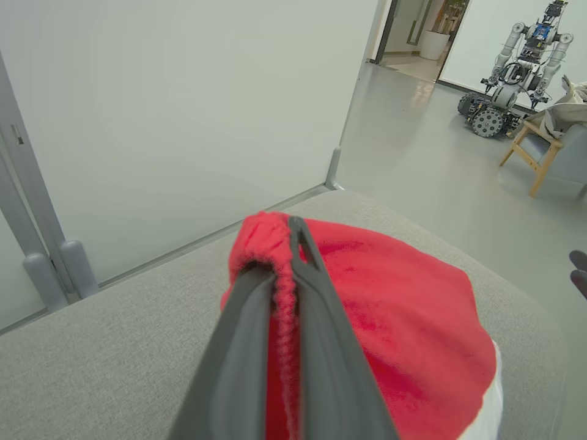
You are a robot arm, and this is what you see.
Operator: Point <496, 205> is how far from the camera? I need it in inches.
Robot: 64.7 inches
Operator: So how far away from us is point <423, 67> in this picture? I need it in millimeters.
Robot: 4403 millimeters
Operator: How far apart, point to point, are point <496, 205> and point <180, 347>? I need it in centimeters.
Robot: 179.6 centimeters
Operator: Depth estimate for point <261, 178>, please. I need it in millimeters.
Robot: 962 millimeters
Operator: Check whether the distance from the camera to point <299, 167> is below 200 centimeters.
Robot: Yes
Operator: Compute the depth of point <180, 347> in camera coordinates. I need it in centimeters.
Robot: 34.3 centimeters
